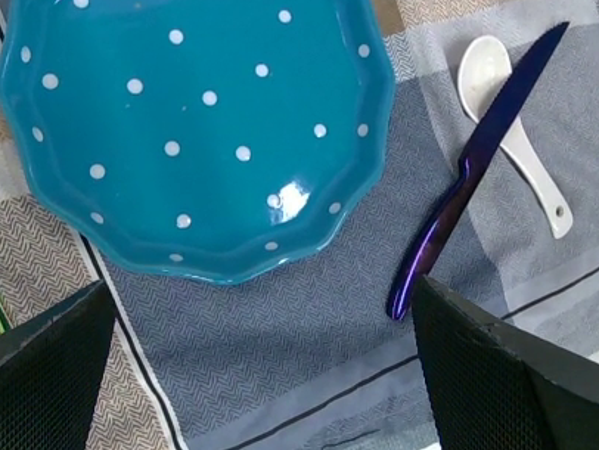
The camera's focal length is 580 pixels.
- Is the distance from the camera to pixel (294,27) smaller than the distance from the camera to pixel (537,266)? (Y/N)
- Y
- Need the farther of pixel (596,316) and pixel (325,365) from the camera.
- Pixel (596,316)
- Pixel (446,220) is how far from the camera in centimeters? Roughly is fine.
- About 35 cm
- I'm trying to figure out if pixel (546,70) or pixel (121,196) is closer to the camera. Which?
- Pixel (121,196)
